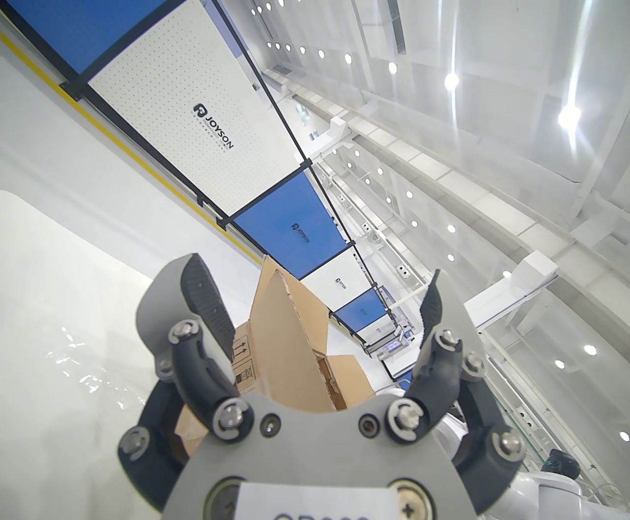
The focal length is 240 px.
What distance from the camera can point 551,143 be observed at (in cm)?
427.9

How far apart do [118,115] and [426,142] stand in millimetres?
7416

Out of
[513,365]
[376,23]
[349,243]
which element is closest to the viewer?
[349,243]

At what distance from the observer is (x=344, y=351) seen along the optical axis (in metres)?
3.863

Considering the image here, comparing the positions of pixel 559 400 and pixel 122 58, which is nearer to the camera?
pixel 122 58

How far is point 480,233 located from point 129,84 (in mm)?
7376

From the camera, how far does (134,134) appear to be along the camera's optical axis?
171.2cm

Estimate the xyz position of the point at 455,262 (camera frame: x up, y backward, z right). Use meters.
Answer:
(-0.075, -7.540, 4.325)

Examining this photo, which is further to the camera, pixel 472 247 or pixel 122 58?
pixel 472 247

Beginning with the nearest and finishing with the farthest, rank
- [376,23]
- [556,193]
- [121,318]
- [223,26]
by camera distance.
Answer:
[121,318] < [223,26] < [556,193] < [376,23]

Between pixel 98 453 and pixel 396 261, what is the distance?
8290mm

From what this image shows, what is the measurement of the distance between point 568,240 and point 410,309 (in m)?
4.244

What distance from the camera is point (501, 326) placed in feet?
23.739

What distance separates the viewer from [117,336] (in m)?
0.327

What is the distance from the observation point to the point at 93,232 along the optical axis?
106.8 centimetres

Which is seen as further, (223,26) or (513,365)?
(513,365)

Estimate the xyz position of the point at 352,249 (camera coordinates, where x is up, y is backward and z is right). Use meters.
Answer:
(0.156, -3.479, 0.455)

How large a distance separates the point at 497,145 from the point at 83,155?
710.3cm

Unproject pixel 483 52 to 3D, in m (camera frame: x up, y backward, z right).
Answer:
(4.178, -4.314, 3.245)

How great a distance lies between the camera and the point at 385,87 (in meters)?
6.899

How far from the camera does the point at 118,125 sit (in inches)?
64.48

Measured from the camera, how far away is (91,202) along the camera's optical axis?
3.775 feet

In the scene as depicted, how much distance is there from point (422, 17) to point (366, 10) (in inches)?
61.15
